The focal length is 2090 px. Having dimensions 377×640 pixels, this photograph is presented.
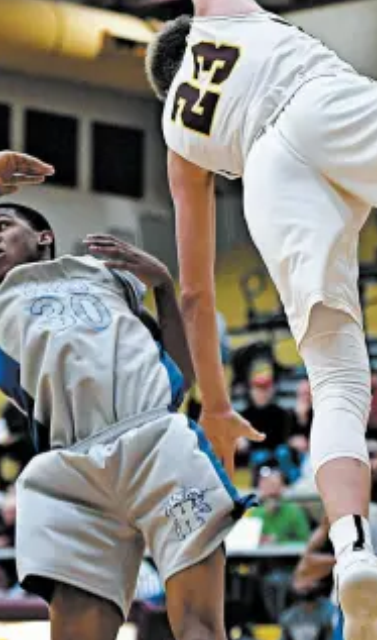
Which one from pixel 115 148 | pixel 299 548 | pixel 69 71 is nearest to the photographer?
pixel 115 148

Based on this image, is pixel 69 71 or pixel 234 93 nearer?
pixel 234 93

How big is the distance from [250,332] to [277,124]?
383 inches

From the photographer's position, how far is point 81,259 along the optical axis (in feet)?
14.6

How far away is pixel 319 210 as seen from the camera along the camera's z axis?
3993 mm

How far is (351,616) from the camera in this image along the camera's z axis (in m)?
3.70

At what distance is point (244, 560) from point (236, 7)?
43.0 ft

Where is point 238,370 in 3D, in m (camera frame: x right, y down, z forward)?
(0.34, 0.34, 13.91)

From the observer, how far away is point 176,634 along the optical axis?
4.13m

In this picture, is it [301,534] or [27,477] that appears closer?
[27,477]

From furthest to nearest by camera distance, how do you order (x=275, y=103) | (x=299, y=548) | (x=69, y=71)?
(x=69, y=71) > (x=299, y=548) > (x=275, y=103)

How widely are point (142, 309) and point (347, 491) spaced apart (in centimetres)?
83

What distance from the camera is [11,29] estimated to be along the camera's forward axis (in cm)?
2515

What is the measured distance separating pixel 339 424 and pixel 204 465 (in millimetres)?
472

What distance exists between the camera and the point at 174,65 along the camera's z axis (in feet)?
14.4

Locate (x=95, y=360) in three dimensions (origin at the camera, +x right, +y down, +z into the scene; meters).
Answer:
(-0.19, 0.08, 4.32)

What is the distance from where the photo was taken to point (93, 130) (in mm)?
14167

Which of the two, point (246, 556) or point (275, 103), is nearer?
point (275, 103)

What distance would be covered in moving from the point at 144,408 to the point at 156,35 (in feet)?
2.60

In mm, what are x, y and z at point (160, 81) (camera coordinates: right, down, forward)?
(-60, -503, 4428)

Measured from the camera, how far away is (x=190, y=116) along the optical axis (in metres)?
4.26

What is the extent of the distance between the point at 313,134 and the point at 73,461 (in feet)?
2.68

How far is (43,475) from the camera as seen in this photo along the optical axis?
13.8 feet
